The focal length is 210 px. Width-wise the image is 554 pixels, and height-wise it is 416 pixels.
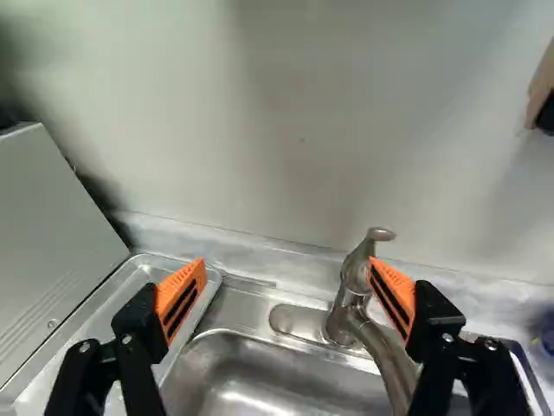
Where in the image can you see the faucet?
(348, 303)

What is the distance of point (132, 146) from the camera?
1.182ft

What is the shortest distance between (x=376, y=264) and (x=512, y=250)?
11.96 inches

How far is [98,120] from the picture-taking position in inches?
13.55

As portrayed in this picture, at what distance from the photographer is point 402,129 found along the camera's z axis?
0.244m

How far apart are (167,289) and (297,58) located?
0.840 feet

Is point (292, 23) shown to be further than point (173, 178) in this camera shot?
No

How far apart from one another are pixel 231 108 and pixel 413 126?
22.9 centimetres

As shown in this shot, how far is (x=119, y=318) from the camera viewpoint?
0.108 meters

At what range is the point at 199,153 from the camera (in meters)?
0.337

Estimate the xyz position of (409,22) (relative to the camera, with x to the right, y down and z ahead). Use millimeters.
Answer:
(115, -181, 186)

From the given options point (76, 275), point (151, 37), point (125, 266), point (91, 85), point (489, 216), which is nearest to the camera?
point (151, 37)

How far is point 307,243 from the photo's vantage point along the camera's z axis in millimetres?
407

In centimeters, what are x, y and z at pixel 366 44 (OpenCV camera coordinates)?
(8.1, -17.3, 20.4)

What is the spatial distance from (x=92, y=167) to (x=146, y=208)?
0.426 feet

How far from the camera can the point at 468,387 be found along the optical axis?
0.102 m

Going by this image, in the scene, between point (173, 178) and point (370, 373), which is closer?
point (370, 373)

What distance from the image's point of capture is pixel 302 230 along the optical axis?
38.7 centimetres
